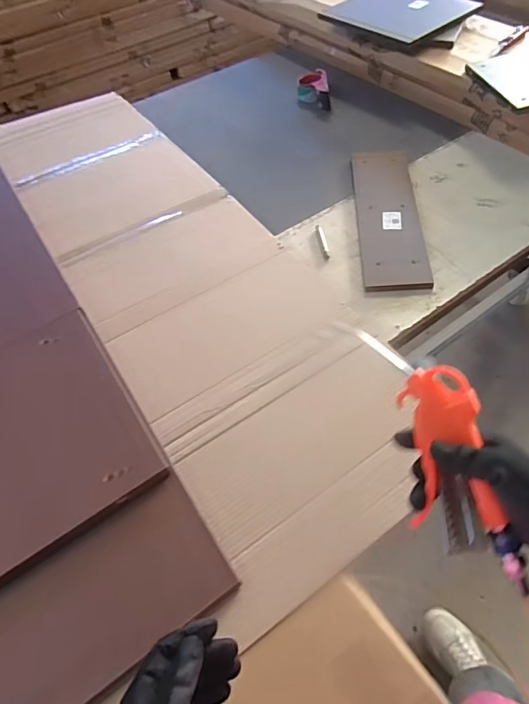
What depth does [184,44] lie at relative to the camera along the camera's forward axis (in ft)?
7.888

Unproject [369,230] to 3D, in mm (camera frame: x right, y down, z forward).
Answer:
(235, -270, 1004)

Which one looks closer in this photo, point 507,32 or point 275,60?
point 507,32

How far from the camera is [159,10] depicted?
2.257 metres

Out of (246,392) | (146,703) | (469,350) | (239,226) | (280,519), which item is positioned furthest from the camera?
(469,350)

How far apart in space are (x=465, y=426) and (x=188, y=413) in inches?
16.11

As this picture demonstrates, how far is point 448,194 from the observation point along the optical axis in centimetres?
104.8

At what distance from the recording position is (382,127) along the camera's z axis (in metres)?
1.231

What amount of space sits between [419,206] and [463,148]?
0.268m

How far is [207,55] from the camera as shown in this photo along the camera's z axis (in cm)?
248.1

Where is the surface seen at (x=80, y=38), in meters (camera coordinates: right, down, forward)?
(-0.806, -1.416, 2.162)

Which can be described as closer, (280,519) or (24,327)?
(280,519)

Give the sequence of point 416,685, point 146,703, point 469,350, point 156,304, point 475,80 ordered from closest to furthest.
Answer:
point 146,703 < point 416,685 < point 156,304 < point 475,80 < point 469,350

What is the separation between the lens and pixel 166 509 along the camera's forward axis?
23.89 inches

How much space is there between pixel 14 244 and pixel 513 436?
55.18 inches

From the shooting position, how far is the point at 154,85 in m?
2.451

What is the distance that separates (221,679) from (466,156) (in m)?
1.165

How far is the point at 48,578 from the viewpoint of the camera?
1.918 ft

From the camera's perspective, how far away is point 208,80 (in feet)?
5.210

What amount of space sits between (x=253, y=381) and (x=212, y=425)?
8.9 cm

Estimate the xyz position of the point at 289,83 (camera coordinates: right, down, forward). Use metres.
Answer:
(0.087, -0.856, 1.456)

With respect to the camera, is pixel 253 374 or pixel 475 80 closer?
pixel 253 374

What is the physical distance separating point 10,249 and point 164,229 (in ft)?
0.861
